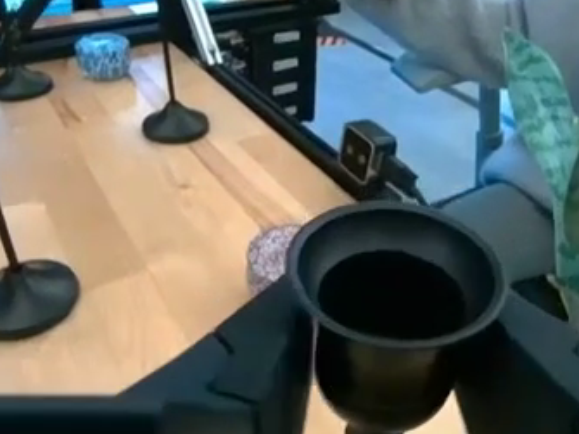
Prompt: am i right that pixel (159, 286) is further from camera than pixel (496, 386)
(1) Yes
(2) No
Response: (1)

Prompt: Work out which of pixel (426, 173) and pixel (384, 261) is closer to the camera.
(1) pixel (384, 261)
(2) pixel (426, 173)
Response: (1)

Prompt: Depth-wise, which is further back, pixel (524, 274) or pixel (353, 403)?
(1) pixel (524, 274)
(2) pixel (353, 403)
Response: (1)

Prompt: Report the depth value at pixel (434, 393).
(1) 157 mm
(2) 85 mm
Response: (2)

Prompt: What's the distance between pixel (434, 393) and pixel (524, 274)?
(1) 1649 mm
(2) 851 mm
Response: (2)

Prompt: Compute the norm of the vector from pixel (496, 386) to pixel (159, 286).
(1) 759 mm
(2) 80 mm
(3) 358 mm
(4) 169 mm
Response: (3)

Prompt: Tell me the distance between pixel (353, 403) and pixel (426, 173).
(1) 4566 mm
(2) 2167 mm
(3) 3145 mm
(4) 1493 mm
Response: (2)

